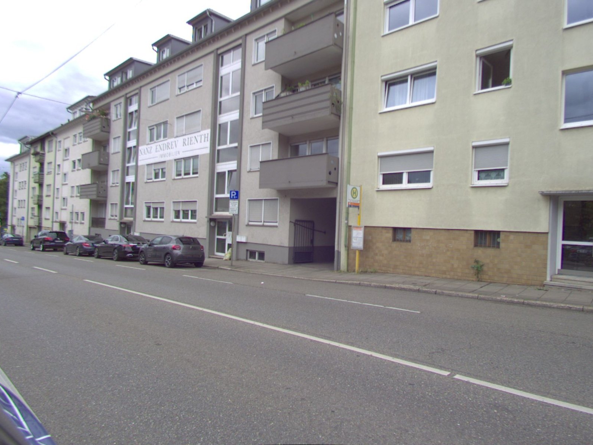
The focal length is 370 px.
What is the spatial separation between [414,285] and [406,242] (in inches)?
101

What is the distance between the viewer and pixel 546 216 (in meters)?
10.2

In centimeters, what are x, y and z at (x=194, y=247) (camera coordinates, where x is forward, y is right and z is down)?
(1708, -466, 110)

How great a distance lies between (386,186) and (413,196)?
1.21 meters

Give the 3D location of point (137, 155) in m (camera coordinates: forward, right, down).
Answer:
(28.63, -12.16, -4.95)

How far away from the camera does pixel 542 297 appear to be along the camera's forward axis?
9.00 meters

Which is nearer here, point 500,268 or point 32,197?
point 500,268

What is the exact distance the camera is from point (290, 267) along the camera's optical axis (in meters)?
16.9

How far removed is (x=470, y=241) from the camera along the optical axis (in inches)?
458

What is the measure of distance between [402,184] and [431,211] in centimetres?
157

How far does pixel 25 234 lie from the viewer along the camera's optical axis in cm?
5279

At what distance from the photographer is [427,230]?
12.6m

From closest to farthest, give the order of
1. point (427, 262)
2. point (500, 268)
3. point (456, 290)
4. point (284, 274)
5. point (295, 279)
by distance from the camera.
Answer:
point (456, 290), point (500, 268), point (427, 262), point (295, 279), point (284, 274)

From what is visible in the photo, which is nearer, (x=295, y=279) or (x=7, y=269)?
(x=295, y=279)

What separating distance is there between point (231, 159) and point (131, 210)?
12764 millimetres

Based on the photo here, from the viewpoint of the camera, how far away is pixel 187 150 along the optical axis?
2377cm

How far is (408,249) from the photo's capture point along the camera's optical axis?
13.1m

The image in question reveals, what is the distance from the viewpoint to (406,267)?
13119 mm

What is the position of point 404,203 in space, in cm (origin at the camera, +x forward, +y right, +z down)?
(1323, 389, -66)

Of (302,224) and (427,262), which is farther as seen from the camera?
(302,224)

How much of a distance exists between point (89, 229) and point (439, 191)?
33.4 metres

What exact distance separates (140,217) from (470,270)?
23919 millimetres

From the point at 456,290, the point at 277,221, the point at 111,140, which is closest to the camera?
the point at 456,290
